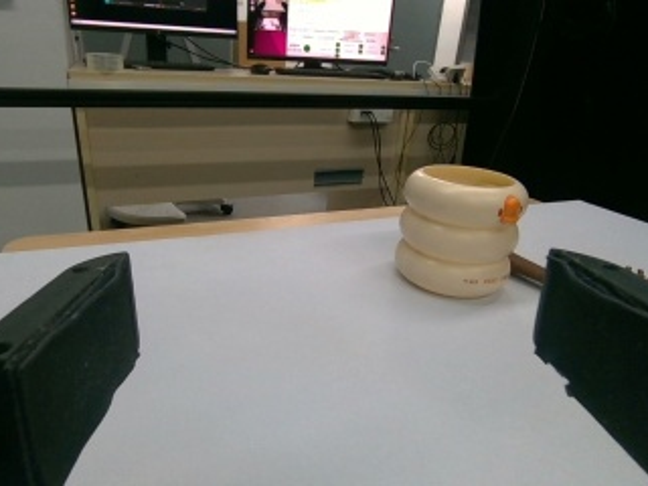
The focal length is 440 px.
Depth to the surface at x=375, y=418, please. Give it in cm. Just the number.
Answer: 25.3
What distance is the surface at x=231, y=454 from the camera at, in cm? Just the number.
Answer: 21.9
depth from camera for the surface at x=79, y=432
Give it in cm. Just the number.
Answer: 6.8
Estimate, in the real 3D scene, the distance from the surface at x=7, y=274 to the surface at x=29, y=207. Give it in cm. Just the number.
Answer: 109.9
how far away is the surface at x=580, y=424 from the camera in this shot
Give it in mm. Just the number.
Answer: 266
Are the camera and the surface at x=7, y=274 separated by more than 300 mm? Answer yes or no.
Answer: Yes
